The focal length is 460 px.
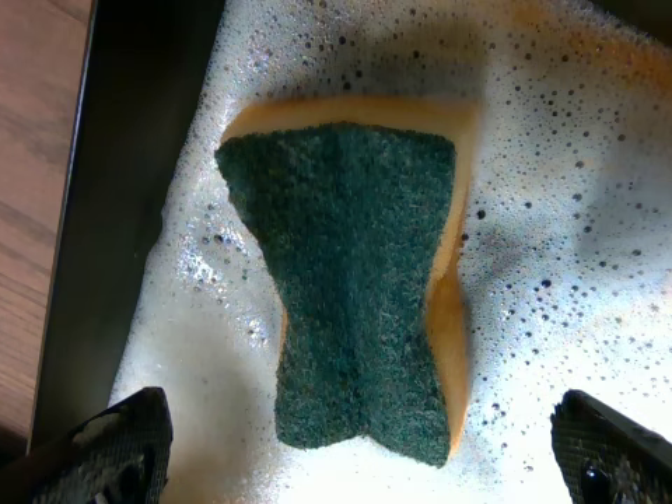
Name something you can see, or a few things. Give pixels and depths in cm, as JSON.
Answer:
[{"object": "foamy sponge", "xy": [352, 282], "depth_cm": 10.6}]

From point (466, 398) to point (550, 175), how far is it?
6.9 cm

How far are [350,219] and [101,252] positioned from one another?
6.9 cm

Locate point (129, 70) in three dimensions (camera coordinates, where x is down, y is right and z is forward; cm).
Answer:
(-3.8, -4.3, 9.7)

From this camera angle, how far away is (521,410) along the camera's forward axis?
13.8 cm

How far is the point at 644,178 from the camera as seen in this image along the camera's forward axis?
102mm

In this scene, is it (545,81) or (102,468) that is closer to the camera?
(102,468)

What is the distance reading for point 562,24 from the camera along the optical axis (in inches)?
3.72

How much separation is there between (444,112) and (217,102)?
5.9 centimetres

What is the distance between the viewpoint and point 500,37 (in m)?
0.10

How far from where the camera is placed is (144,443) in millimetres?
87

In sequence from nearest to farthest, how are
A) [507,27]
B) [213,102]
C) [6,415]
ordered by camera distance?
[507,27] < [213,102] < [6,415]

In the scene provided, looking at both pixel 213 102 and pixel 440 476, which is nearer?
pixel 213 102

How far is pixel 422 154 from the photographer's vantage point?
8.8 centimetres

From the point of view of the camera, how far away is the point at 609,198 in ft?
0.35

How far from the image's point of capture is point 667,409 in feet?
0.41

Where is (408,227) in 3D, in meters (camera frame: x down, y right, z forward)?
(-0.005, 0.015, 0.095)

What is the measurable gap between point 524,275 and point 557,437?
4.3 cm
